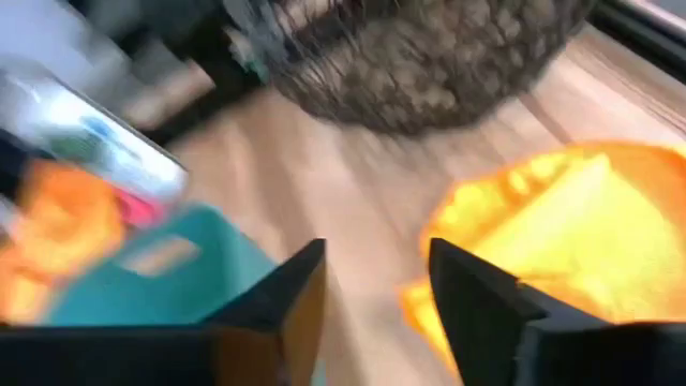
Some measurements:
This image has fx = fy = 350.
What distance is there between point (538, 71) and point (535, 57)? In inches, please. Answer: about 1 inch
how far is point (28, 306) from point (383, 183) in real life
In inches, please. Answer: about 20 inches
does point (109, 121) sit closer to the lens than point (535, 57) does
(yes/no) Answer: no
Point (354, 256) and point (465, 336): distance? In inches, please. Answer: about 10 inches
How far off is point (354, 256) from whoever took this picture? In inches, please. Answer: about 13 inches
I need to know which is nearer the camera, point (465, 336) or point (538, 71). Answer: point (465, 336)
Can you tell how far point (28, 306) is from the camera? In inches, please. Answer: about 18 inches
